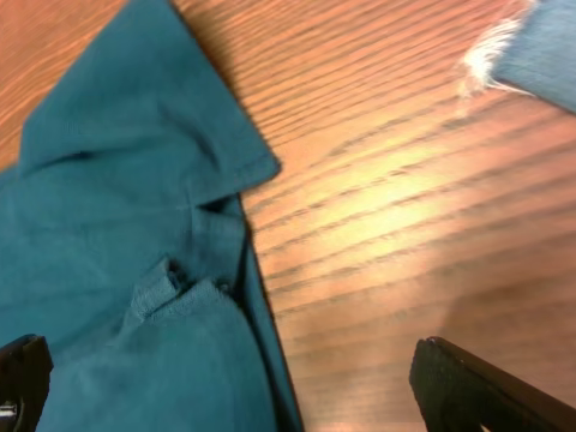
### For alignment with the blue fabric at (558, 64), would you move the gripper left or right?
right

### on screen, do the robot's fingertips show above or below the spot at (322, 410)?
above

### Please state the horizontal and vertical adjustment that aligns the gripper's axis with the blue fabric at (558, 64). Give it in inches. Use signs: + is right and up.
4.5, 2.5

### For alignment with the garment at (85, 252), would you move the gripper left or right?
left

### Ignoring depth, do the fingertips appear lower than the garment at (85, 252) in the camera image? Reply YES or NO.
YES

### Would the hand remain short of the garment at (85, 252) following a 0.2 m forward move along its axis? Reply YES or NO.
NO

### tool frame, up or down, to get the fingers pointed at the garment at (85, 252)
down

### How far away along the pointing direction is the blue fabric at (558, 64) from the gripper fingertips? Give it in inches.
2.9

